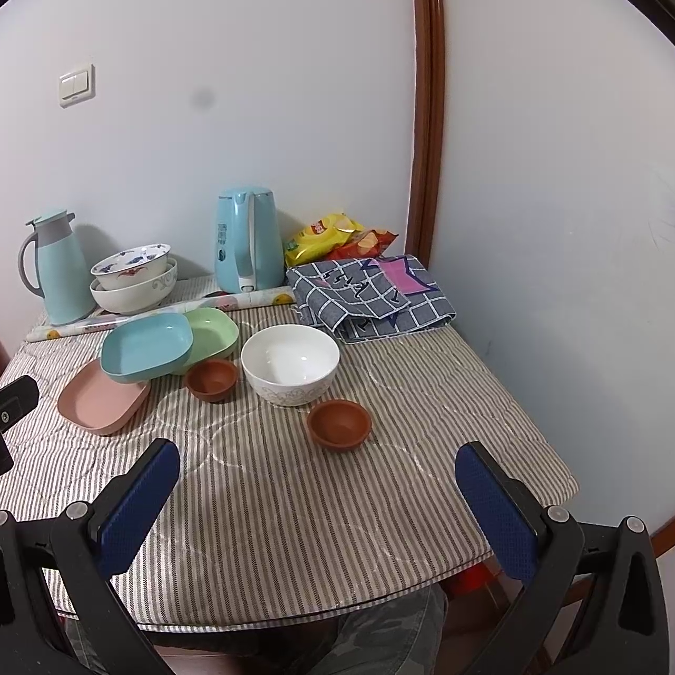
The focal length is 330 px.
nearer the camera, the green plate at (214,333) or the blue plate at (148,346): The blue plate
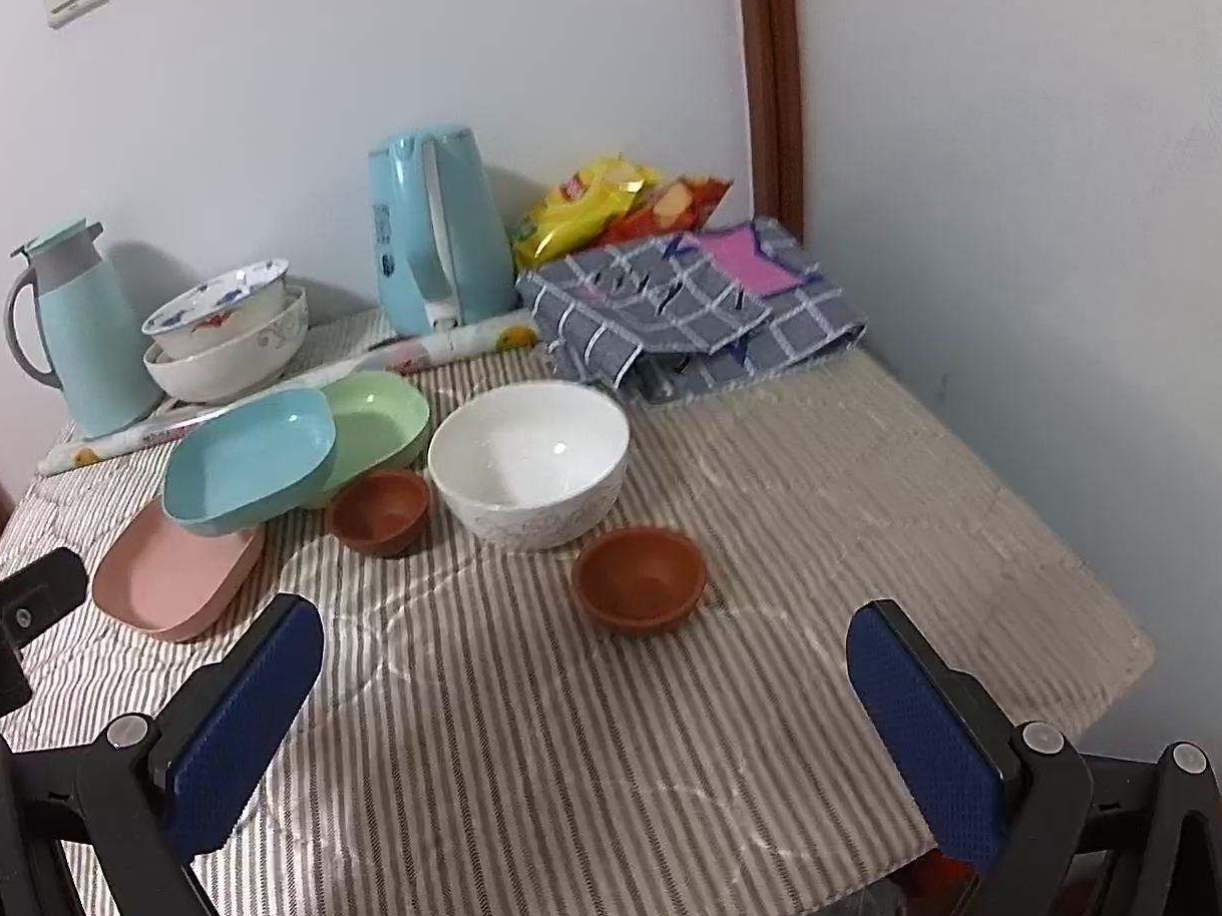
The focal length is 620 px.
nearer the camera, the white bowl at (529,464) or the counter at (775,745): The counter
